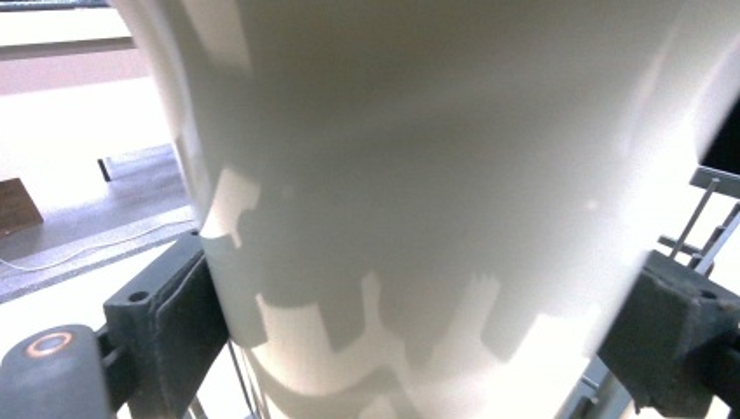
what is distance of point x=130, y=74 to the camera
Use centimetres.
The range from the camera to point x=130, y=74 is 125.2 cm.
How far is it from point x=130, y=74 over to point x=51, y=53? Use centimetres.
Straight-line distance, point x=130, y=74 to point x=51, y=53: 20.0 cm.
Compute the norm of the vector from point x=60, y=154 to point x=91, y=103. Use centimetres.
Straight-line distance, point x=60, y=154 to point x=91, y=103: 19.5 cm.
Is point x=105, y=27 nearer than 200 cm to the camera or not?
Yep
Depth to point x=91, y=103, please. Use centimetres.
The range from the camera to point x=91, y=103 is 121.8 cm.
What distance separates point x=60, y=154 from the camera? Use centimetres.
The estimated depth of point x=60, y=154 from the camera is 122.2 cm.
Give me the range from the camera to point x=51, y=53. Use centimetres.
In this image, the depth of point x=51, y=53 is roughly 110.5 cm.
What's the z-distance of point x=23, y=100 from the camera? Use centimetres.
The camera sees point x=23, y=100 at a depth of 110.3 cm.
